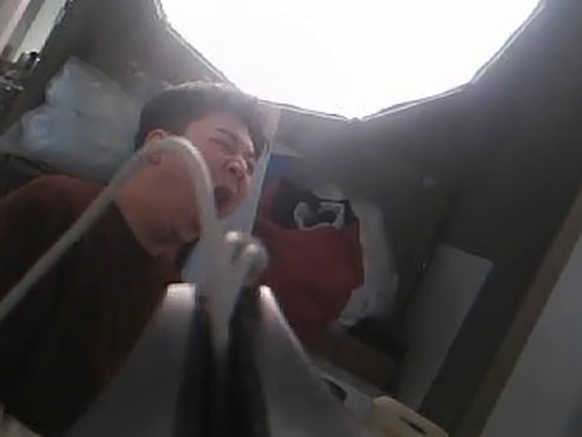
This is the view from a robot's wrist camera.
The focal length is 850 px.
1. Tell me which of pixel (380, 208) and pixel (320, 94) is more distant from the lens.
Looks like pixel (380, 208).
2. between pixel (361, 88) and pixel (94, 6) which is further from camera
That would be pixel (94, 6).
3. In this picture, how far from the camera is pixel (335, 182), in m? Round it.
Approximately 3.7 metres.
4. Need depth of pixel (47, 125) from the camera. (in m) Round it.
Around 3.5 metres.
